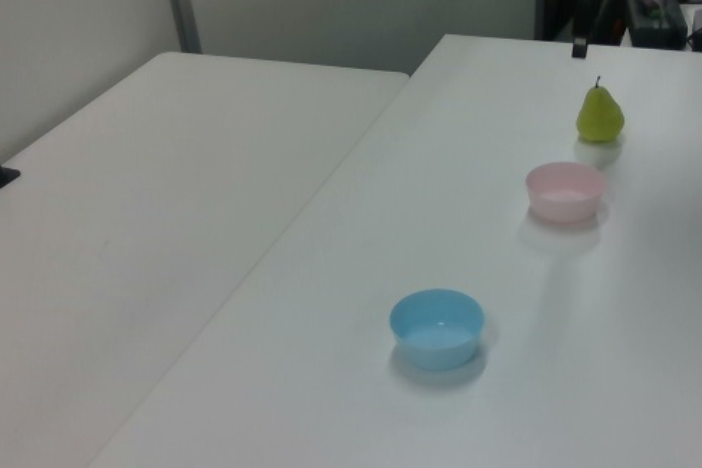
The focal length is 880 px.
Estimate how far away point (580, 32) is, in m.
1.260
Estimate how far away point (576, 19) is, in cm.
125.1
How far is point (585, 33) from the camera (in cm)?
125.8
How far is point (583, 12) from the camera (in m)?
1.248
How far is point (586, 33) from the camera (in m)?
1.257
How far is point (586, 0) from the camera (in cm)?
123.3
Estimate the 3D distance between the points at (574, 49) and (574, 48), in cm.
0.7
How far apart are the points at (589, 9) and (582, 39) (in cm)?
5.4
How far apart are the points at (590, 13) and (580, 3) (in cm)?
2.0
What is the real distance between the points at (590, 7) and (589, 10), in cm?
0.4
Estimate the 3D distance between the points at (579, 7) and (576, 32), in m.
0.035
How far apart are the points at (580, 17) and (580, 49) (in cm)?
5.7
